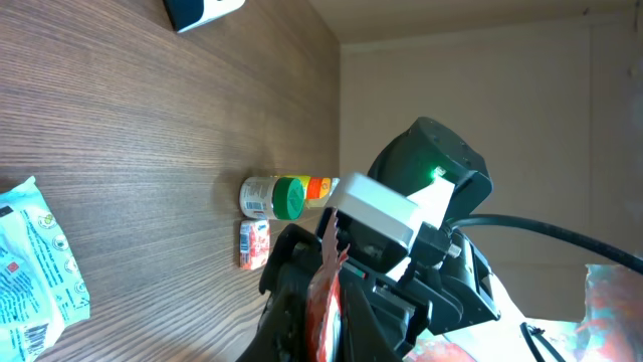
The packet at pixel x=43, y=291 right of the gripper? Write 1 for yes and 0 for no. 0
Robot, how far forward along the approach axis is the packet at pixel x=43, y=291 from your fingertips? Looks like 3.8 inches.
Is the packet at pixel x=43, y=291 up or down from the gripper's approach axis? It's down.
